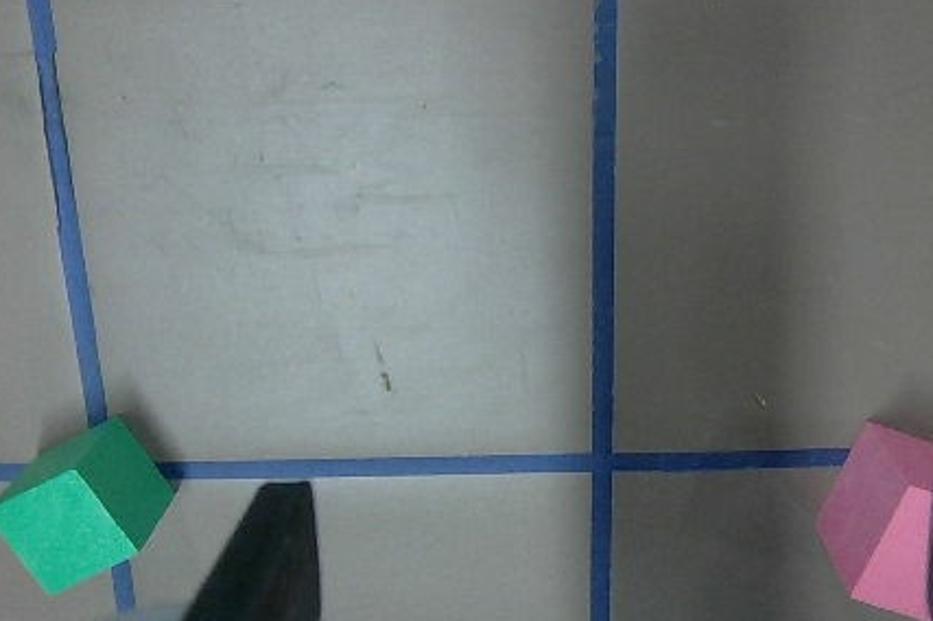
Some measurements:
- Do the gripper's fingertips sit within 10 cm of the green cube at (86, 504), measured in a straight line? (Y/N)
= N.
- What horizontal direction, left or right, takes the pink cube at (877, 510) to the green cube at (86, 504) in this picture?
= left
